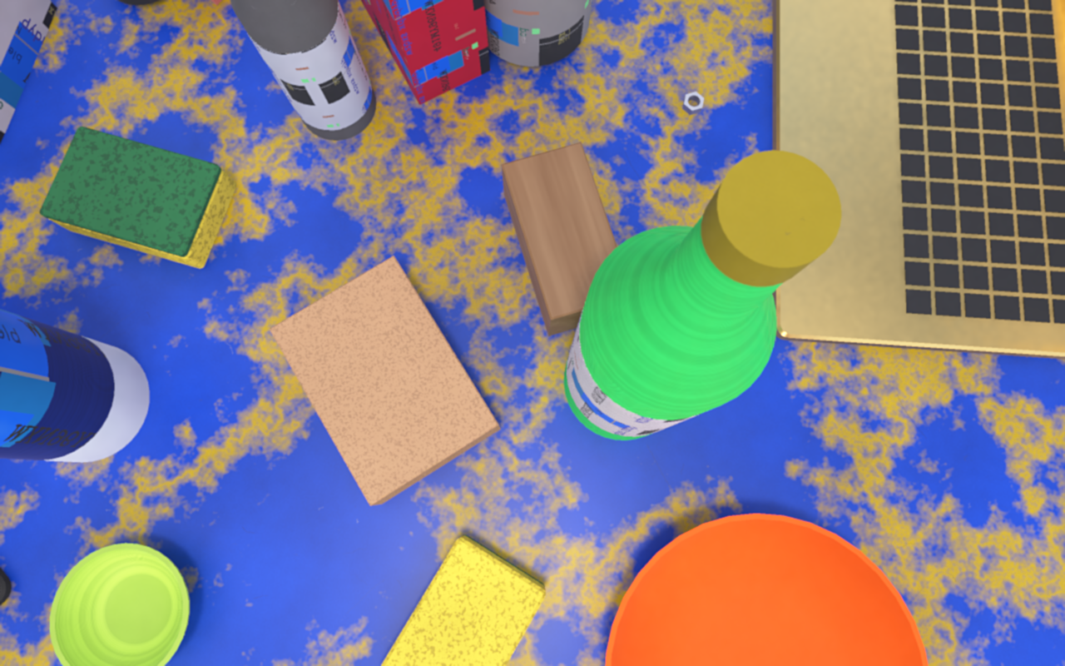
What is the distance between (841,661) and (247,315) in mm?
427

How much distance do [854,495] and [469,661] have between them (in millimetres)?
256

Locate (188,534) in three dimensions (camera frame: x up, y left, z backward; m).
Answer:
(-0.125, 0.213, -0.448)

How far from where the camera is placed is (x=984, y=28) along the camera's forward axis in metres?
0.508

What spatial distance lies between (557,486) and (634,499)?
0.160ft

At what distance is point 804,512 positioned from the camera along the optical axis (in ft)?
1.484

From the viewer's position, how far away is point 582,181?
1.453 feet

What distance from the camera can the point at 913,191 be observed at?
19.00 inches

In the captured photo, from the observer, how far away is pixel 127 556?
43.2 cm

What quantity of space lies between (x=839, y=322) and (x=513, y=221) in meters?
0.221

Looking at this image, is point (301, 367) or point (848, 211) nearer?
point (301, 367)

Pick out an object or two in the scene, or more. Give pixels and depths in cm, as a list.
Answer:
- sponge (139, 196): 46.0 cm
- bottle (697, 300): 21.5 cm

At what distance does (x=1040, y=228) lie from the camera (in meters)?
0.478

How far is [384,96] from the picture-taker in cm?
50.9

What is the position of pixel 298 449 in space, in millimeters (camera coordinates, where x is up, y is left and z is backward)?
(-74, 149, -459)

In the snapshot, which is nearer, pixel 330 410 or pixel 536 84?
pixel 330 410

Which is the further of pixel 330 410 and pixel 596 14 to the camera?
pixel 596 14

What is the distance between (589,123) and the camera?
50.6cm
